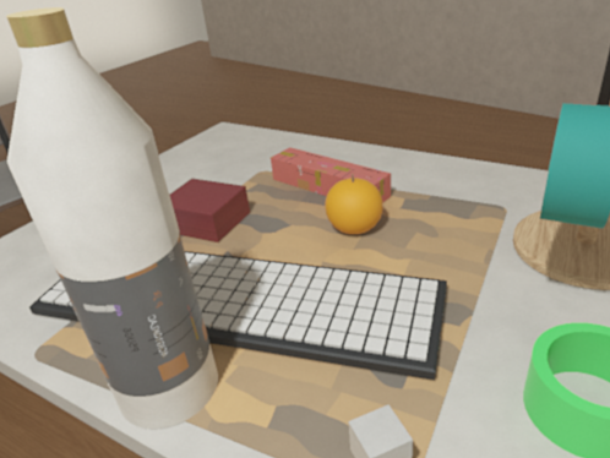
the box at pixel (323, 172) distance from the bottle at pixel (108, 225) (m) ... 0.433
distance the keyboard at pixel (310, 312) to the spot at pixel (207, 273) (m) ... 0.140
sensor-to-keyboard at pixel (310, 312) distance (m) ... 0.495
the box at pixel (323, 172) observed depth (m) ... 0.715
